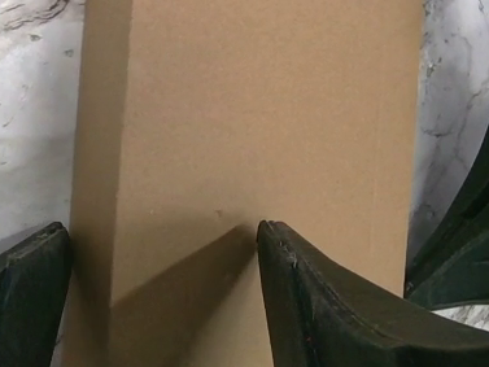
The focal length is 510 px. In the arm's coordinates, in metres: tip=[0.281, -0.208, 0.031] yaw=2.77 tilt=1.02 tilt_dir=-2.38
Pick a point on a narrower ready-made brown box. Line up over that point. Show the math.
Narrower ready-made brown box: pixel (250, 53)
Going straight down, the gripper lands at: (163, 233)
Error right in the picture ≈ 0.021 m
Error up in the picture ≈ 0.052 m
Picture right, in the arm's axes = (cos(yaw), sin(yaw)) = (cos(2.77), sin(2.77)) = (-0.932, 0.363)
Picture up, in the arm's axes = (-sin(yaw), cos(yaw)) = (-0.363, -0.932)
Move = error right * picture right + error up * picture up = 0.021 * (-0.932, 0.363) + 0.052 * (-0.363, -0.932) = (-0.038, -0.041) m
Target = tip + move = (0.281, -0.208) + (-0.038, -0.041) = (0.243, -0.249) m
Length of the move = sqrt((-0.038)^2 + (-0.041)^2) = 0.056 m
Lined up before the move (within 0.02 m)? 0.056 >= 0.02, so no
